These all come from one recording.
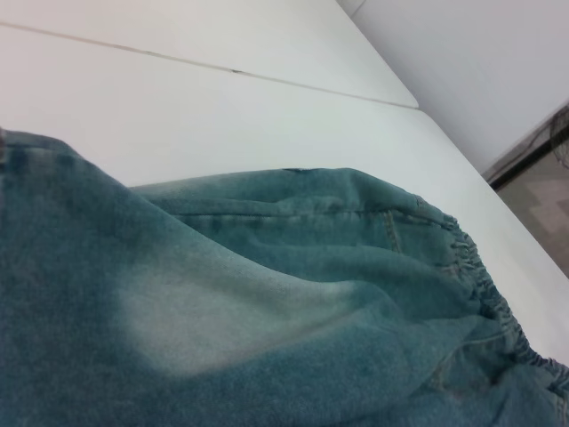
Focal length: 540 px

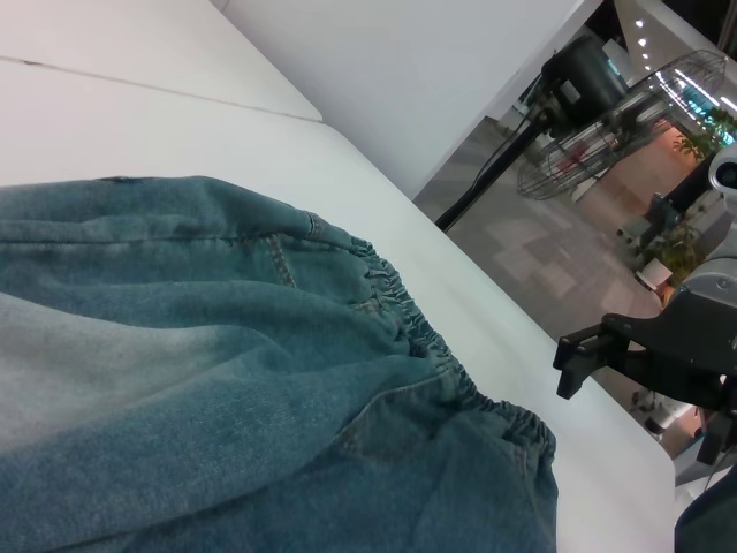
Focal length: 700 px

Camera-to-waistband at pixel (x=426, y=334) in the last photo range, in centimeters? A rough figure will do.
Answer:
Roughly 51cm.
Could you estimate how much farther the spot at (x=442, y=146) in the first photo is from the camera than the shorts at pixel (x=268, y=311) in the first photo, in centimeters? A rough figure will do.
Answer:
50cm, approximately.
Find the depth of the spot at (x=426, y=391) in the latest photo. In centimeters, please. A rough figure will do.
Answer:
45cm, roughly.
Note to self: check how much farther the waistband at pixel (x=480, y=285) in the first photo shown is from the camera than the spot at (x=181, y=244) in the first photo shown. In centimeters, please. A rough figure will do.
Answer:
Depth difference is 22cm.
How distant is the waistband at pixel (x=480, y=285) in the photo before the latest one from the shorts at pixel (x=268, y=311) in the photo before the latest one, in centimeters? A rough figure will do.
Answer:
They're about 27cm apart.
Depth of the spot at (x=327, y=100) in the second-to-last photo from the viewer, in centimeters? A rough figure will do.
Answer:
It's about 66cm away.
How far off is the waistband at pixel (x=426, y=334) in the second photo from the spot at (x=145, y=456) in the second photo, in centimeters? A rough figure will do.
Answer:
roughly 28cm
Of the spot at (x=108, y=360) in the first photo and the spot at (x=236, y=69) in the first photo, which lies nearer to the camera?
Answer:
The spot at (x=108, y=360) in the first photo, I think.
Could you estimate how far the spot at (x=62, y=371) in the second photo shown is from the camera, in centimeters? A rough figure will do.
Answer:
28cm or so.
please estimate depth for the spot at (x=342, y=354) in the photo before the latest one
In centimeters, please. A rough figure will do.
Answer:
32cm or so.
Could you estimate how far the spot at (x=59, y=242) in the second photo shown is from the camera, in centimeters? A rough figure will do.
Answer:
Around 32cm.
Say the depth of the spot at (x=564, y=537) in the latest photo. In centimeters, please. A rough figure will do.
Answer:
Its depth is about 48cm.
